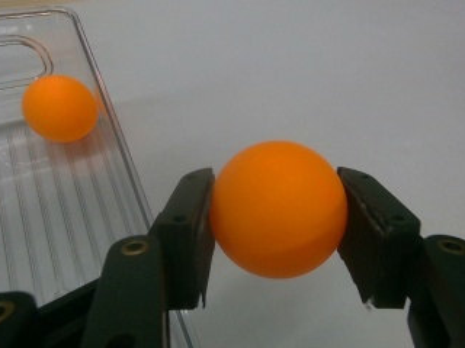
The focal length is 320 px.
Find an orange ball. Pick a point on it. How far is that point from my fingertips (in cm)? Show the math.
Where the fingertips would meet: at (271, 195), depth ≈ 11.4 cm
Orange ball: at (279, 197), depth ≈ 7.5 cm
Ahead = object depth - fingertip depth = 7.5 - 11.4 = -3.9 cm
Right of the fingertips ≈ -0.1 cm
Down from the fingertips ≈ -0.2 cm
Total distance = √(ahead² + right² + down²) = √((-3.9)² + (-0.1)² + (-0.2)²) = 3.9 cm
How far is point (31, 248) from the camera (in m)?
0.171
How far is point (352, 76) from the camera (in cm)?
29.3
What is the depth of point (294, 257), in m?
0.078
